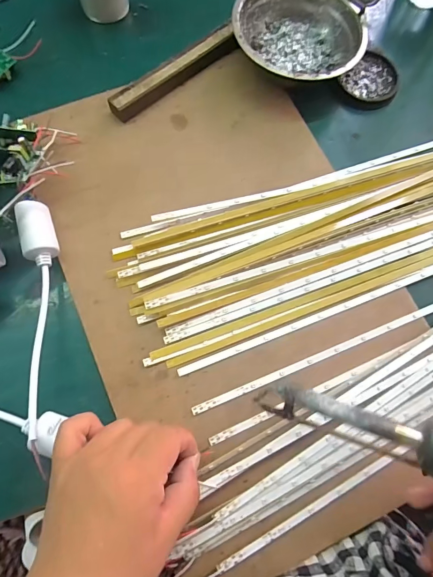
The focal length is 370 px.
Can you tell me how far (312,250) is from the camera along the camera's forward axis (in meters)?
0.320

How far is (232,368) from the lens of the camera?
0.974 ft

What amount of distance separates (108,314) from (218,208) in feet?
0.432

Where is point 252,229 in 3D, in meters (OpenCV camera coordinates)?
(0.032, -0.052, 0.322)

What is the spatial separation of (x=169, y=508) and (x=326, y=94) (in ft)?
1.280

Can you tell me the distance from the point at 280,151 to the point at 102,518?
0.321m

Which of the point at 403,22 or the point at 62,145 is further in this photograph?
the point at 403,22

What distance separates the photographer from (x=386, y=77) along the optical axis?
0.373m

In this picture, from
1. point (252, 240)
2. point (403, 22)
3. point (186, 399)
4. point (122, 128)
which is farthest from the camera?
point (403, 22)

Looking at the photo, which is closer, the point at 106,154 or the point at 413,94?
the point at 106,154

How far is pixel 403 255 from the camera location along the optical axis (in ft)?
1.059

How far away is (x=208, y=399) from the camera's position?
288mm

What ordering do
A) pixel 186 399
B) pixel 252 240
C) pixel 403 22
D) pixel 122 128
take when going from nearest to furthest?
pixel 186 399 < pixel 252 240 < pixel 122 128 < pixel 403 22

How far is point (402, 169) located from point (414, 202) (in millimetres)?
35

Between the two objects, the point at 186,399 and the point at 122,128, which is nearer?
the point at 186,399

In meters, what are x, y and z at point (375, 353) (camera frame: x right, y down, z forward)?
(0.131, 0.053, 0.301)

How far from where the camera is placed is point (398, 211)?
330 mm

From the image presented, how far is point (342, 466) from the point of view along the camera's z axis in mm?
276

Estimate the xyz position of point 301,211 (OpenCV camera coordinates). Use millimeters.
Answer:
(76, -69, 329)

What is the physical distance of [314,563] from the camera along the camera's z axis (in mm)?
256

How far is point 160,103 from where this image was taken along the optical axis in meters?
0.359

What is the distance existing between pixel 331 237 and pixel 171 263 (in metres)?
0.141

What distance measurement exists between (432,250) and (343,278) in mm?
87
